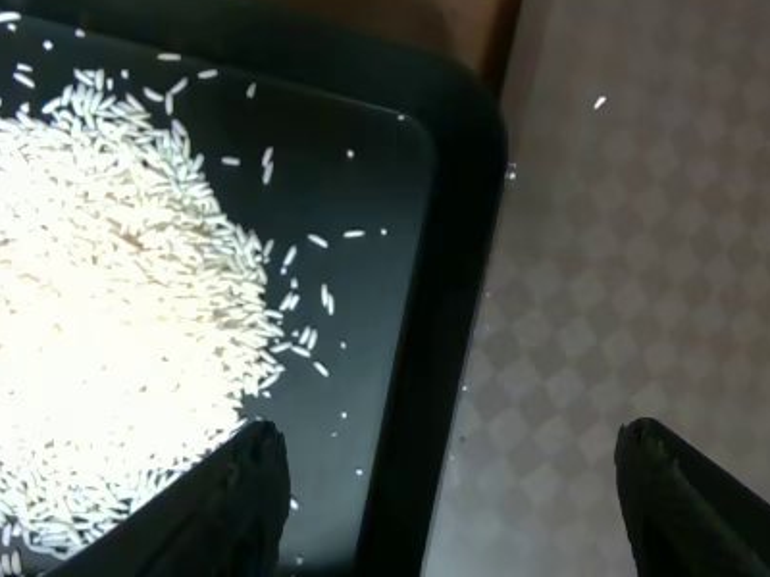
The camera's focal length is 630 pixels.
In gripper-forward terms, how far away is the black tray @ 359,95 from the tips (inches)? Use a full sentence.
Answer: Along the gripper's pointing direction, the black tray @ 359,95 lies ahead of the fingertips by 4.9 in.
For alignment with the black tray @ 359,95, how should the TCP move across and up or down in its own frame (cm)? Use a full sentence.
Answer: It's 2.7 cm to the left and 2.4 cm up in the gripper's frame.
